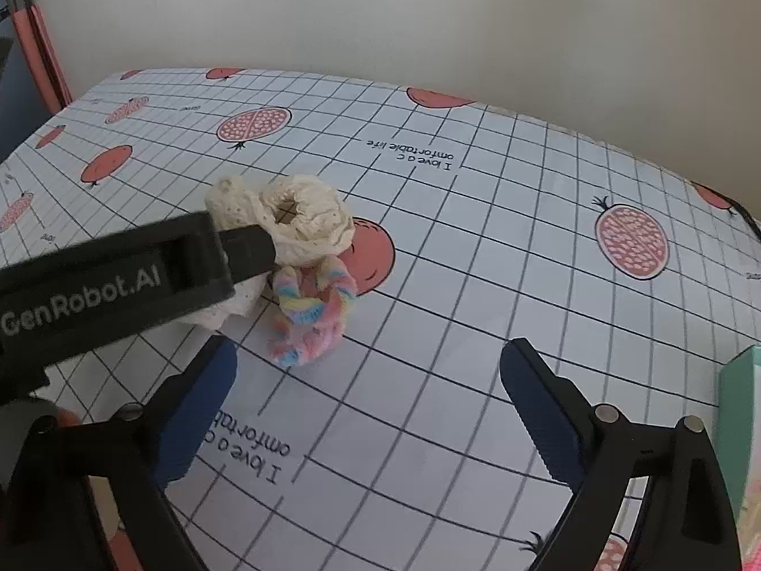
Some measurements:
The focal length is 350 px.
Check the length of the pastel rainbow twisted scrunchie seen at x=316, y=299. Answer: 0.041 metres
